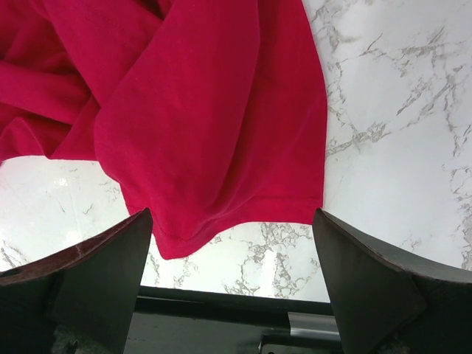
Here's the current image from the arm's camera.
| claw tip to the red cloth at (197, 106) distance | 64 mm. |
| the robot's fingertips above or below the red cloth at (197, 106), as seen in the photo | Below. |
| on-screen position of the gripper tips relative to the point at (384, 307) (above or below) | Above. |
